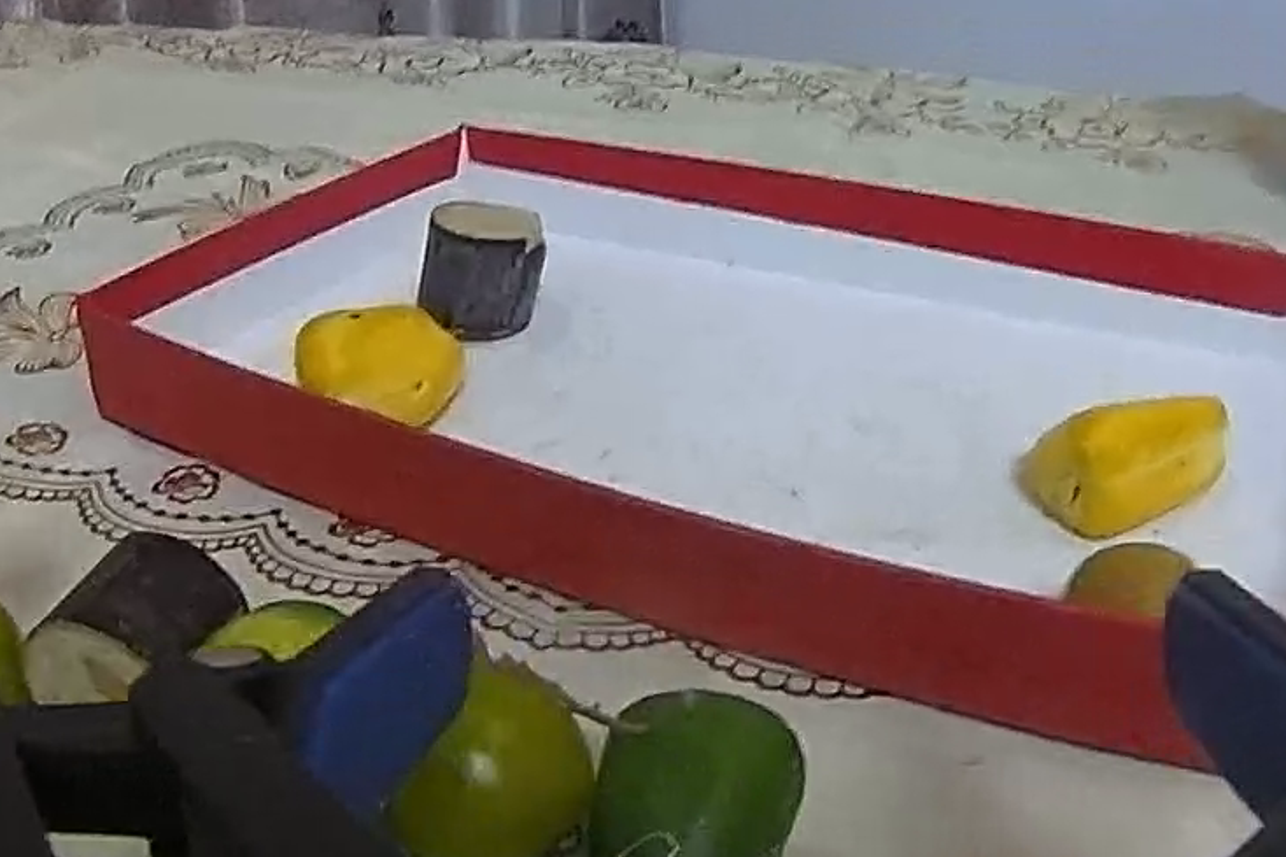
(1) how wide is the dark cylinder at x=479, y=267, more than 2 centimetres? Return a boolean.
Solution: true
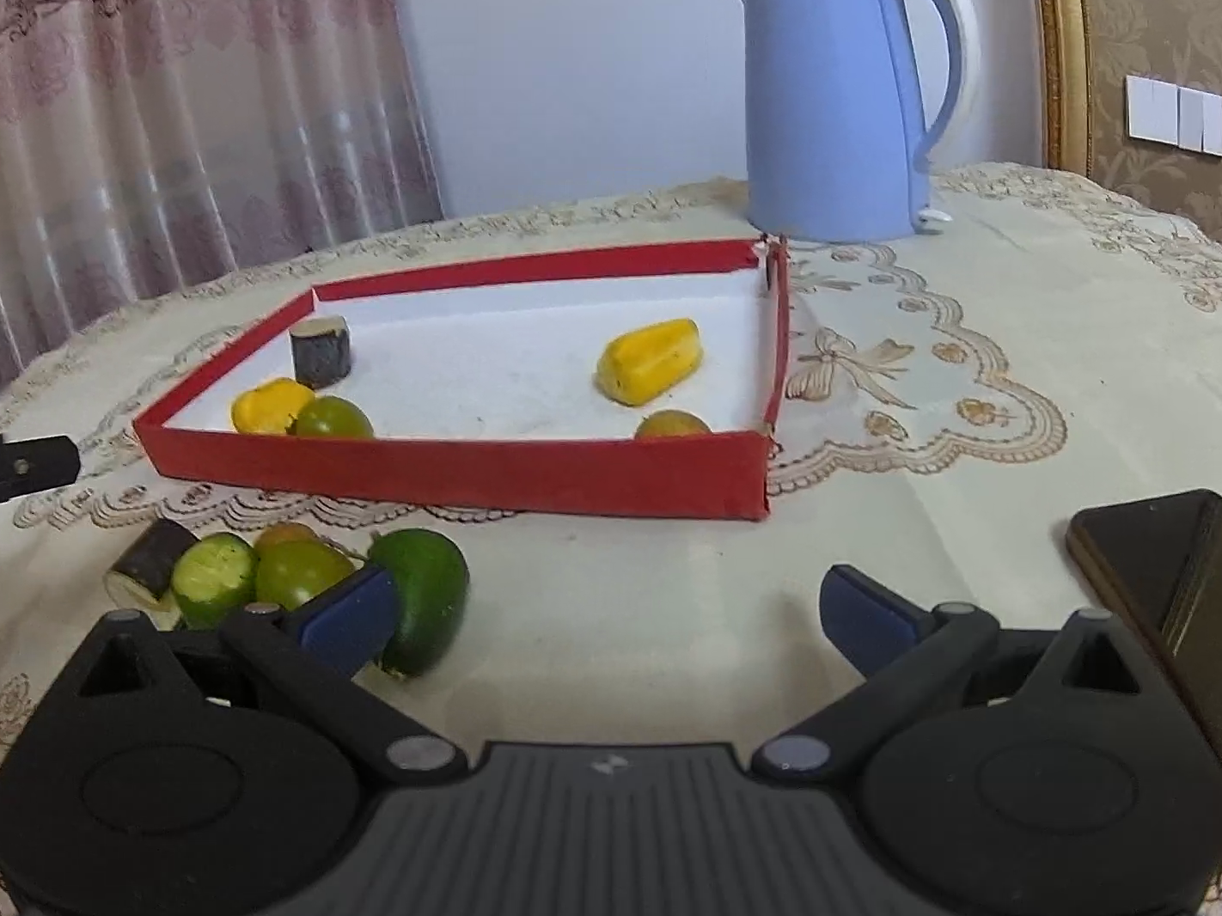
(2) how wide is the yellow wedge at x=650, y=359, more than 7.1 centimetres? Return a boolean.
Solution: false
